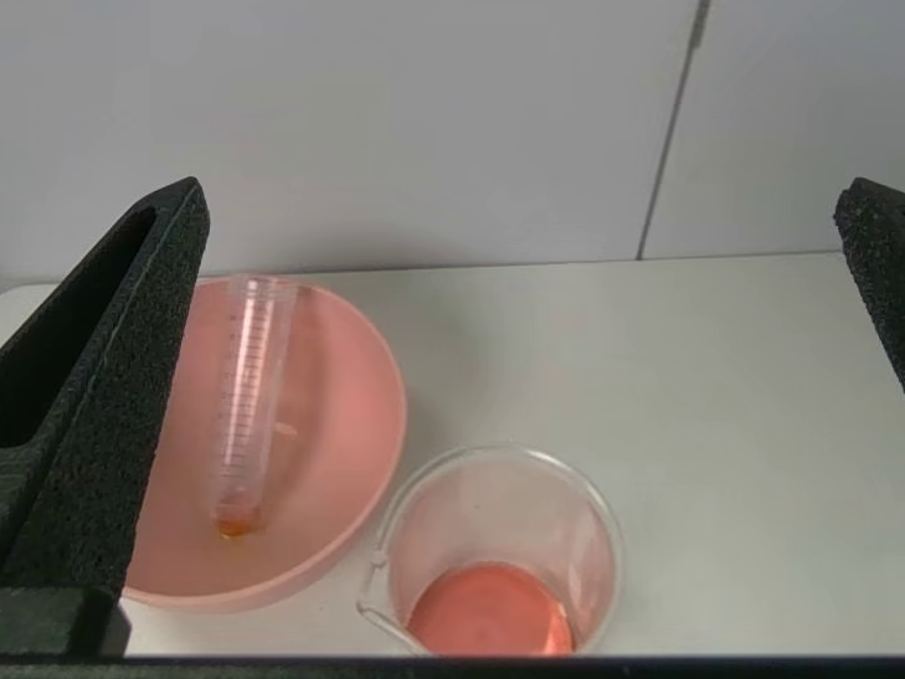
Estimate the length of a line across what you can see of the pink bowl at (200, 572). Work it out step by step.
Real size ≈ 13.7 cm
Edges: (239, 610), (318, 287)
Apparent size = √((318 - 239)² + (610 - 287)²) = 333 px
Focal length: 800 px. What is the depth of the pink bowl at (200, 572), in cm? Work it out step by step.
Distance from the camera = focal length · real size / apparent size = 800 · 13.7 / 333 = 32.9 cm
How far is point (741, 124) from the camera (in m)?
0.416
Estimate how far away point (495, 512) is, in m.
0.335
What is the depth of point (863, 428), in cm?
41.6
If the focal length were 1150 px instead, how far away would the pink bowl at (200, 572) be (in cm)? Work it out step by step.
Distance from the camera = focal length · real size / apparent size = 1150 · 13.7 / 333 = 47.3 cm
